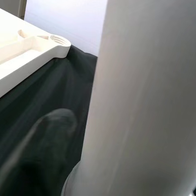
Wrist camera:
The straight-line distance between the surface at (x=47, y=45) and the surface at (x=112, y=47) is 391 mm.
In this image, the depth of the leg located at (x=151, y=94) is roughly 68 mm.
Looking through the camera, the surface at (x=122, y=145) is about 91 mm away.
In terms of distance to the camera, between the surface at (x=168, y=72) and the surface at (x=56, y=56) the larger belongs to the surface at (x=56, y=56).
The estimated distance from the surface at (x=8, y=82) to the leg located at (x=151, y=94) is 254 mm.
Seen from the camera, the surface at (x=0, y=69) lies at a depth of 270 mm.
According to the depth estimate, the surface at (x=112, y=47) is 75 mm from the camera.
